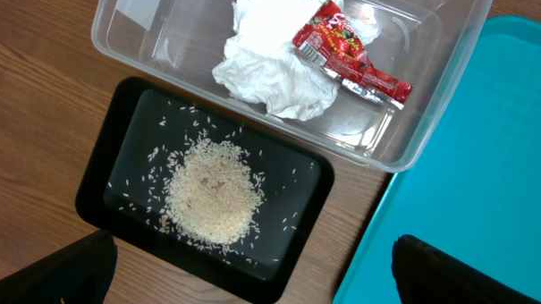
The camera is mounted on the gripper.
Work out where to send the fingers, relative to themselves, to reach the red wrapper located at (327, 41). That's 7.7 centimeters to the right, 3.4 centimeters up and 26.0 centimeters forward.
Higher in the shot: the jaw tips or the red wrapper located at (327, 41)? The red wrapper located at (327, 41) is higher in the shot.
